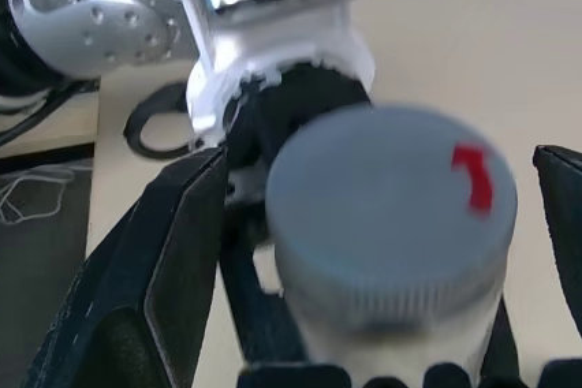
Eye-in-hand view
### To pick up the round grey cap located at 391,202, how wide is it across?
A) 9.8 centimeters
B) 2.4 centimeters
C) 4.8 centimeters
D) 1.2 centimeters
C

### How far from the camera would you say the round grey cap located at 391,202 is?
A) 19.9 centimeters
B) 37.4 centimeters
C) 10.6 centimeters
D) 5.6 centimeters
C

